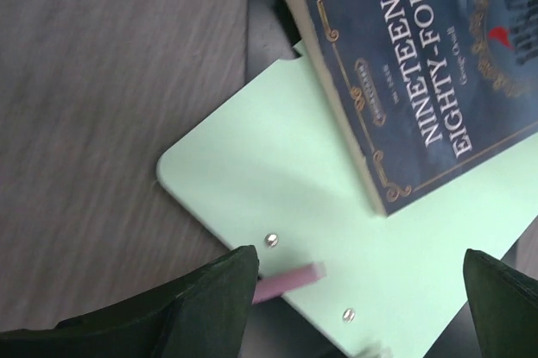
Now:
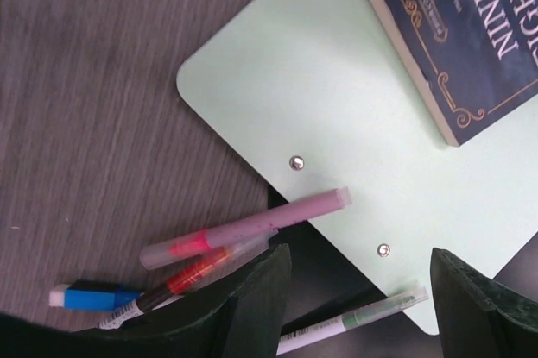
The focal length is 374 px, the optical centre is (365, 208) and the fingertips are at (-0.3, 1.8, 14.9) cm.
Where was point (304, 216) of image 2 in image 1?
[281, 289]
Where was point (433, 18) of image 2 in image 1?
[374, 105]
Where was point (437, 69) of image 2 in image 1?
[374, 147]
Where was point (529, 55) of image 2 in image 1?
[450, 146]
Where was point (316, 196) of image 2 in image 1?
[291, 270]
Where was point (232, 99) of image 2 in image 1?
[210, 184]
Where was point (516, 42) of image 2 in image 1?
[441, 134]
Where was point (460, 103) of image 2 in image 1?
[391, 179]
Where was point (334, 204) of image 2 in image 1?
[310, 277]
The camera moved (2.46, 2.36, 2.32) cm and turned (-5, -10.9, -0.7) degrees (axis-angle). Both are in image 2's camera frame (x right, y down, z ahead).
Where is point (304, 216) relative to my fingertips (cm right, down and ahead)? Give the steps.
Same point in image 1: (281, 289)
Lens distortion: small
Corrected for the turn = (281, 289) rotated by (5, 10.9, 0.7) degrees = (353, 253)
Disparity in x = 353 - 304 = 49 px
Pixels from centre = 353 - 365 = -12 px
Depth = (focal length * move right - pixels from centre * move ahead) / disparity = (374 * 2.46 - (-12) * 2.32) / 49 = (920.04 - (-27.84)) / 49 = 947.88 / 49 = 19.3 cm
Right of the camera = (x - centre x) * depth / focal length = (304 - 365) * 19.3 / 374 = -3.1 cm
Down from the camera = (y - centre y) * depth / focal length = (216 - 208) * 19.3 / 374 = 0.4 cm
From the fingertips = (right, down, depth) - fingertips = (-3.1, 0.4, 19.3) - (-0.3, 1.8, 14.9) = (-2.8, -1.4, 4.4) cm
Between the fingers? no
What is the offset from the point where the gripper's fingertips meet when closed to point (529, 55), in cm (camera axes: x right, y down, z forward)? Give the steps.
Same point in image 1: (450, 146)
Lens distortion: small
Corrected for the turn = (450, 146) rotated by (5, 10.9, 0.7) degrees = (533, 108)
Disparity in y = 108 - 55 = 53 px
Pixels from centre = 108 - 208 = -100 px
Depth = (focal length * move down - pixels from centre * move ahead) / disparity = (374 * 2.36 - (-100) * 2.32) / 53 = (882.64 - (-232)) / 53 = 1114.64 / 53 = 21.0 cm
Right of the camera ≈ 9.4 cm
Down from the camera ≈ -8.7 cm
From the fingertips = (right, down, depth) - fingertips = (9.4, -8.7, 21.0) - (-0.3, 1.8, 14.9) = (9.7, -10.5, 6.1) cm
Between the fingers? no
